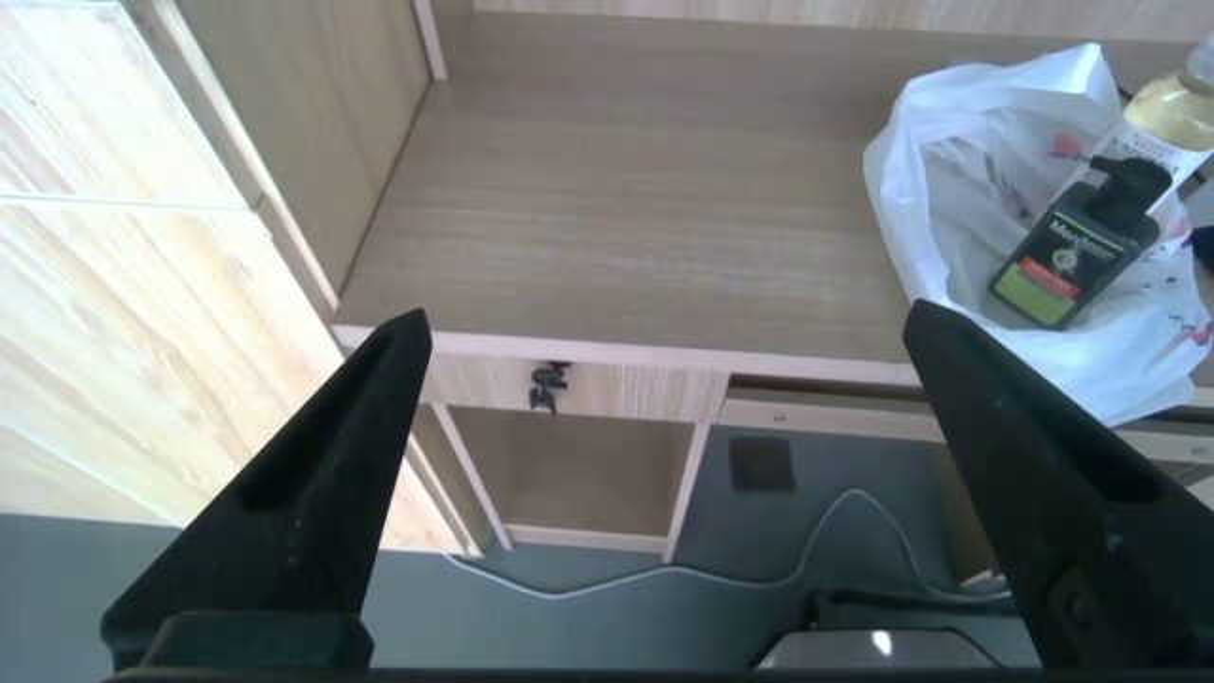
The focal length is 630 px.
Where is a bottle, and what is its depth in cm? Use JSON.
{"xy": [1093, 234], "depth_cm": 42.6}
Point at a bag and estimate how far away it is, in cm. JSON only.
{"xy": [975, 152], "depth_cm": 58.6}
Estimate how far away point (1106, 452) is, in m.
0.087
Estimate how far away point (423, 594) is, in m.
1.047
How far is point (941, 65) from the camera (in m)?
0.694
